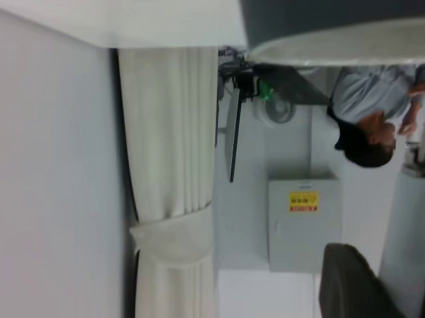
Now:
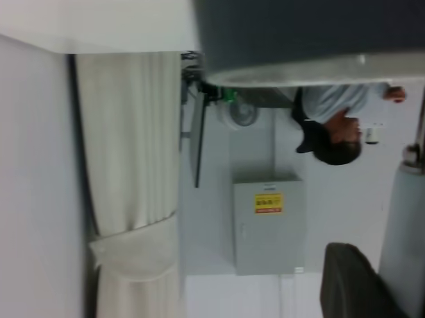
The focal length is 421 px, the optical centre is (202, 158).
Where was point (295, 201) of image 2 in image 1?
[331, 200]
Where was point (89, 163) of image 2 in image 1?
[130, 153]
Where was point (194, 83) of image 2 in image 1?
[230, 79]
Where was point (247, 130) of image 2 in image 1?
[283, 127]
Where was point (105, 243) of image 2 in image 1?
[144, 229]
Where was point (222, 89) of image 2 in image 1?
[258, 86]
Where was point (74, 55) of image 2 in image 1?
[117, 50]
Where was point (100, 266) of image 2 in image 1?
[139, 251]
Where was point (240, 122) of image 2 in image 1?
[276, 119]
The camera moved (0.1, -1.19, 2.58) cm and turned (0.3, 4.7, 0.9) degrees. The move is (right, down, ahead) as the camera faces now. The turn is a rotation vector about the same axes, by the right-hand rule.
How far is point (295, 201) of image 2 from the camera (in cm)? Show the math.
Same point in image 1: (331, 200)
Lens distortion: small
With the camera's turn undone = (331, 200) rotated by (-0.3, -4.7, -0.9) degrees = (295, 200)
Disparity in y = 200 - 201 = -1 px, too small to triangulate
Depth ~ 308.6 cm
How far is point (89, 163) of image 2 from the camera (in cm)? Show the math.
Same point in image 1: (130, 153)
Lens distortion: small
With the camera's turn undone = (130, 153) rotated by (-0.3, -4.7, -0.9) degrees = (94, 157)
Disparity in y = 157 - 163 = -6 px, too small to triangulate
Depth ~ 75.0 cm
